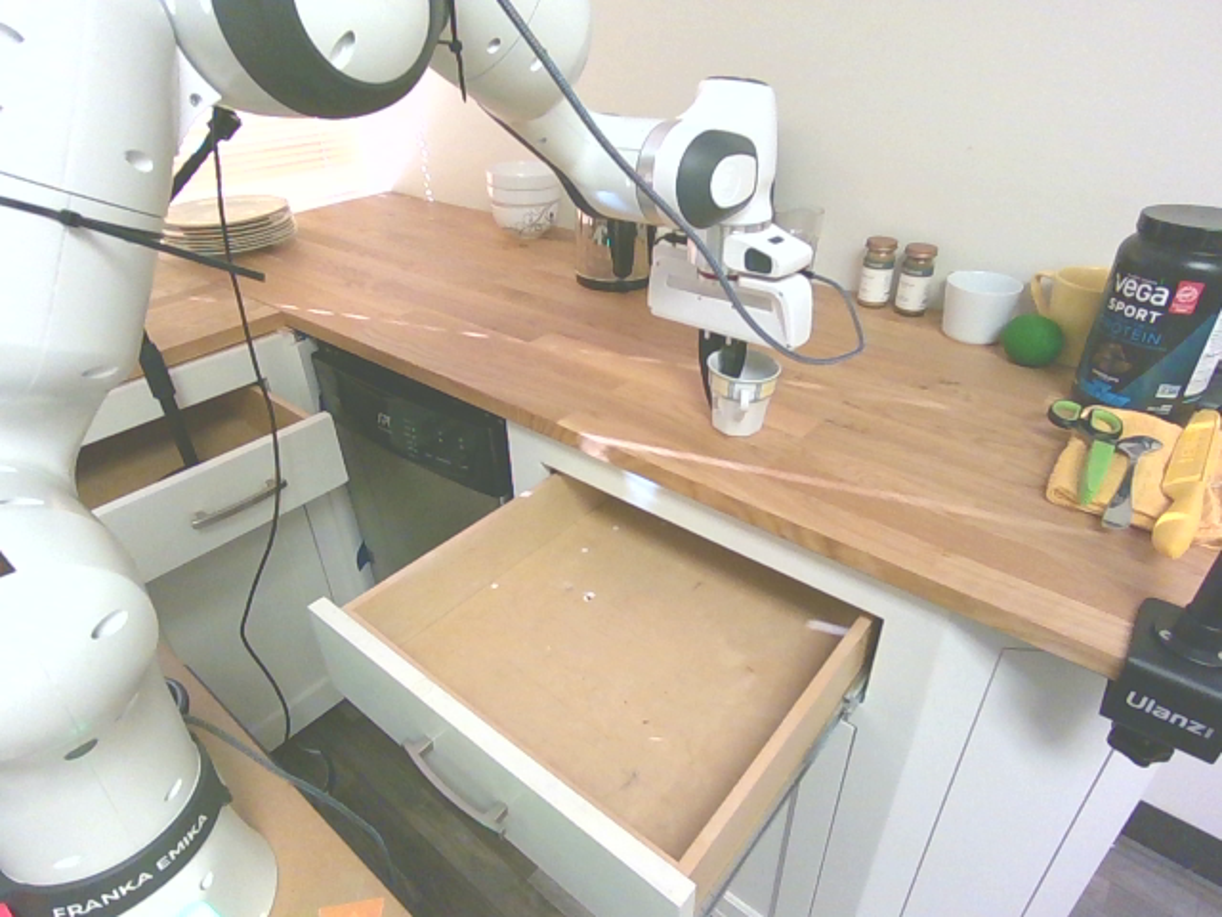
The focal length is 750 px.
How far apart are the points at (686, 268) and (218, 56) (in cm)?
54.0
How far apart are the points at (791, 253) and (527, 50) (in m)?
0.356
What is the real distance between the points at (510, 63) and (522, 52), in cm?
1.0
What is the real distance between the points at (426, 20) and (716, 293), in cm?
49.7
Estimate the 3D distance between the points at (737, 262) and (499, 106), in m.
0.311
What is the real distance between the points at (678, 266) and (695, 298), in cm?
4.1
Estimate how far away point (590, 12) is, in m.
0.498
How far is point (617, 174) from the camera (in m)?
0.686
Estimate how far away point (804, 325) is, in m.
0.765
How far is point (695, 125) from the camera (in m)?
0.653
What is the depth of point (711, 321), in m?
0.826
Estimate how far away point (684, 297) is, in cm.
83.9
